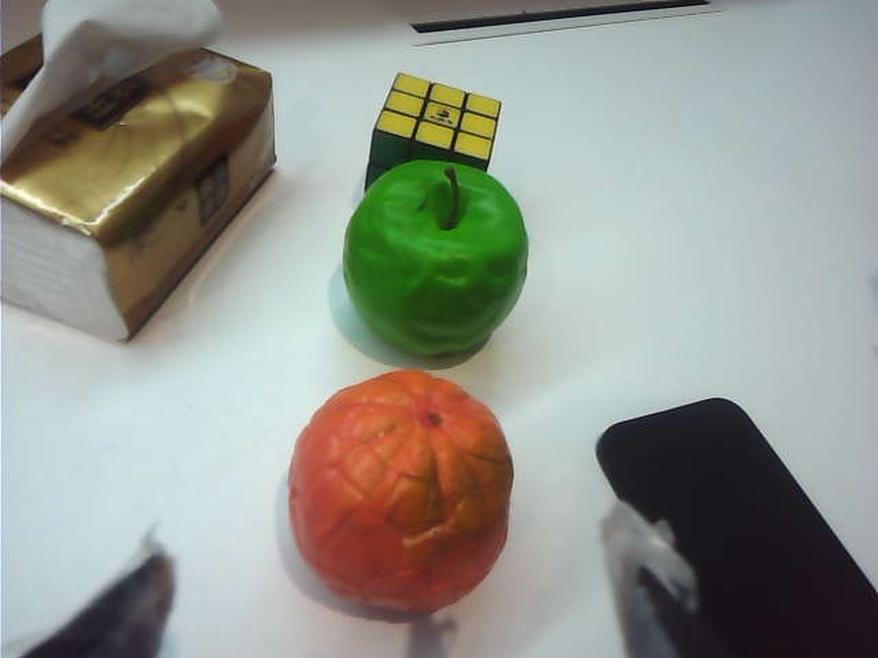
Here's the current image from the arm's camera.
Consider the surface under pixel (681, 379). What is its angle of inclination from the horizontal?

0 deg.

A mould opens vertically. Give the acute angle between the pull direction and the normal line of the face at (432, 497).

30 deg.

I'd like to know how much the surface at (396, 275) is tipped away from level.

66 deg.

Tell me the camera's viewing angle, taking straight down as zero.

41 deg.

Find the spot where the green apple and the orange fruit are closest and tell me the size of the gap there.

1.8 in.

